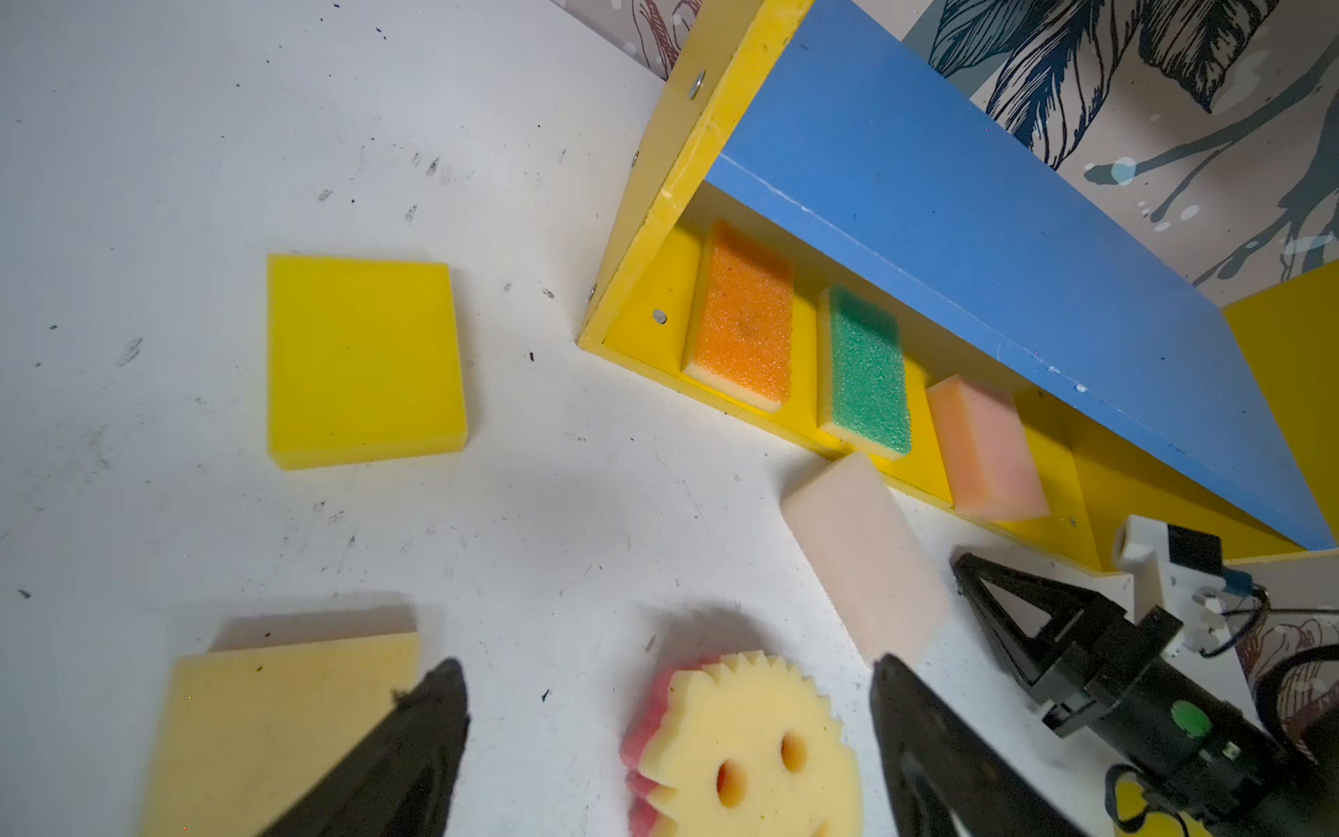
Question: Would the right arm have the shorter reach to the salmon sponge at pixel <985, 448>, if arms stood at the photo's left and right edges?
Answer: yes

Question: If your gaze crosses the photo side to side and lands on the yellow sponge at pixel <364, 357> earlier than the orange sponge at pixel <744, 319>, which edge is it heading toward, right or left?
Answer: right

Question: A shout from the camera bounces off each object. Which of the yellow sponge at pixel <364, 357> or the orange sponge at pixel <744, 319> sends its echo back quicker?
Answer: the yellow sponge

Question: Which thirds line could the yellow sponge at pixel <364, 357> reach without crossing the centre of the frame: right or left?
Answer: left

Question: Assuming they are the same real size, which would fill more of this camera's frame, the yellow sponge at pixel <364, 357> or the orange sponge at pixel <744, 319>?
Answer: the yellow sponge

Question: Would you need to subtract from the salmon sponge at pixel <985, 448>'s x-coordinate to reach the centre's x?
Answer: yes

